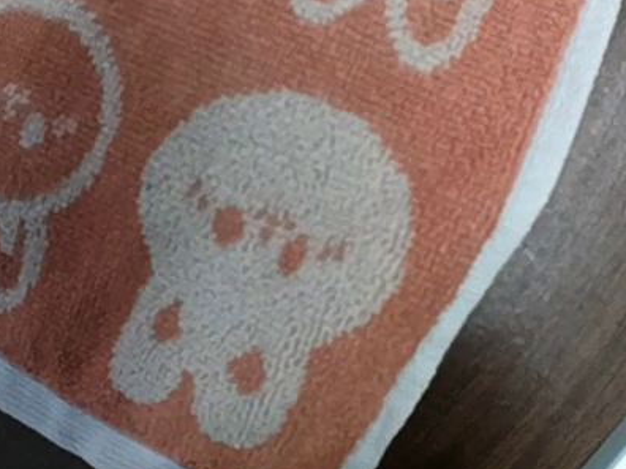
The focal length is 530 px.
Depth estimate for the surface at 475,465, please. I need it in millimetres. 99
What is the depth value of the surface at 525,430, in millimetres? 98
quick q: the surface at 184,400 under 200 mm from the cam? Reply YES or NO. YES
